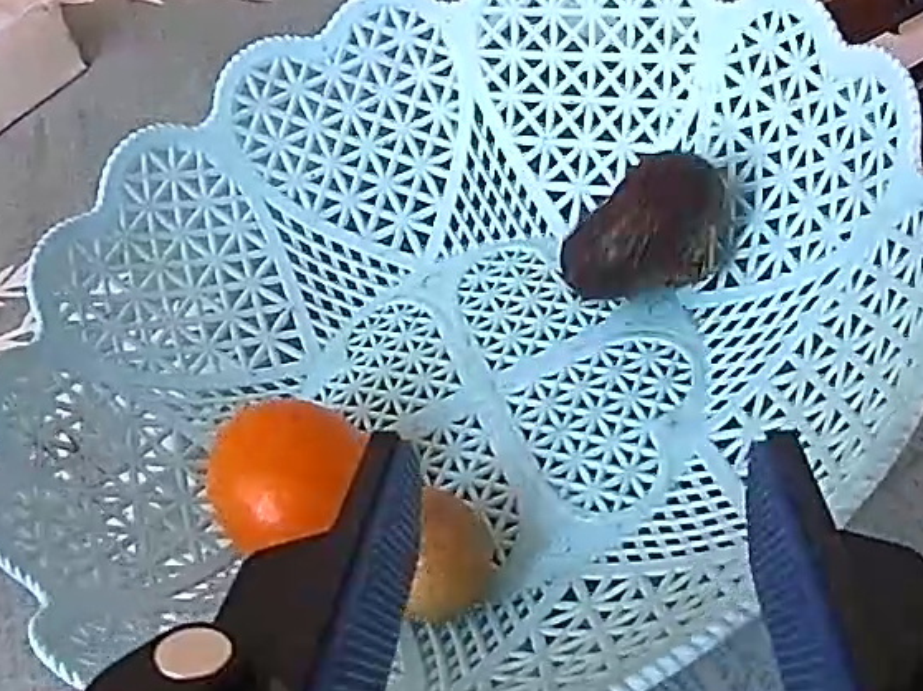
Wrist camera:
**If the small yellowish round fruit at (452, 574) and the dark fruit at (664, 232) got mixed up and traded places, where would the dark fruit at (664, 232) sit relative to the small yellowish round fruit at (452, 574) afterward, right or left?
1: right 2: left**
2

**Suppose the image were accidentally flipped horizontally. Would the small yellowish round fruit at (452, 574) then show up to the left or right of the dark fruit at (664, 232)?
1: right 2: left**
1

